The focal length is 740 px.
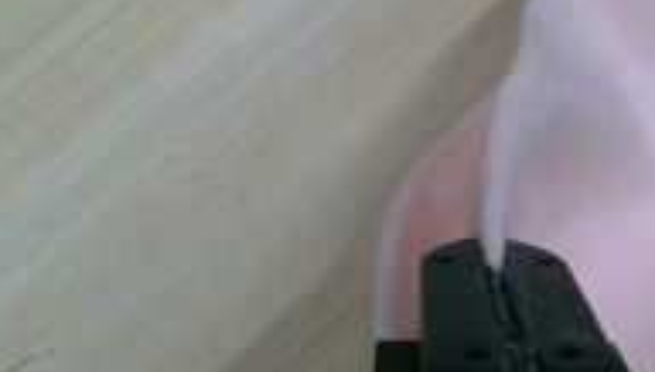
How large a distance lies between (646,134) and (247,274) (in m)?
0.079

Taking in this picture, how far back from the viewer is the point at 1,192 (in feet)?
0.462

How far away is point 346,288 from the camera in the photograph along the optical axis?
0.136 metres

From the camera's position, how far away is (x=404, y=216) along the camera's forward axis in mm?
133

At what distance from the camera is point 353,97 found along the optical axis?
0.150m

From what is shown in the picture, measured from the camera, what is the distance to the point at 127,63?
0.151 m

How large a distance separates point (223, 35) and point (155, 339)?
6.1cm

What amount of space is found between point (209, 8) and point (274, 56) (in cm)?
1.6

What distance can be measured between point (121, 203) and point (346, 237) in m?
0.041

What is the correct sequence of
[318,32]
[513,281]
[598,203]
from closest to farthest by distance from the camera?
[513,281] < [598,203] < [318,32]

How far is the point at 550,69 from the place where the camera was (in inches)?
5.23

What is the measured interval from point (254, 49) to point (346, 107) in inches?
0.85

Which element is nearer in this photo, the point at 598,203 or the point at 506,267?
the point at 506,267

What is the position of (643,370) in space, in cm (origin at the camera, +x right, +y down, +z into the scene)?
(5.2, 3.0, 11.5)

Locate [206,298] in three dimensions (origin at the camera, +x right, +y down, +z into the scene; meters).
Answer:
(-0.021, 0.020, 0.134)

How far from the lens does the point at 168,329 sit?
132mm

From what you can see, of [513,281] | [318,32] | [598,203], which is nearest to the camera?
[513,281]

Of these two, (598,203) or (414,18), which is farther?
(414,18)

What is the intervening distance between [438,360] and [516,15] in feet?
0.328

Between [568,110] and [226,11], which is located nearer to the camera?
[568,110]

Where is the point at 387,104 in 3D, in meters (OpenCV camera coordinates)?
(0.012, -0.016, 0.149)

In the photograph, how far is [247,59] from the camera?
0.498 feet

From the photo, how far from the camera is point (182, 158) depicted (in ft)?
0.472
